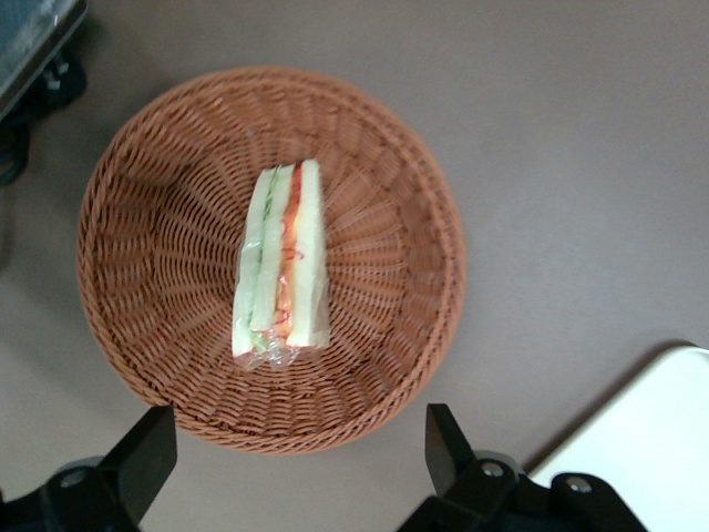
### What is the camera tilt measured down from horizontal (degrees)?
around 80°

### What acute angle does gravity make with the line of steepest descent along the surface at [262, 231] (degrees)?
around 44°

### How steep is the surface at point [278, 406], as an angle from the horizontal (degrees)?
around 59°

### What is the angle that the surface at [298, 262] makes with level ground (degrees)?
around 43°

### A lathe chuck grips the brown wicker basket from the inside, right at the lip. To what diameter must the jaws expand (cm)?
around 27 centimetres

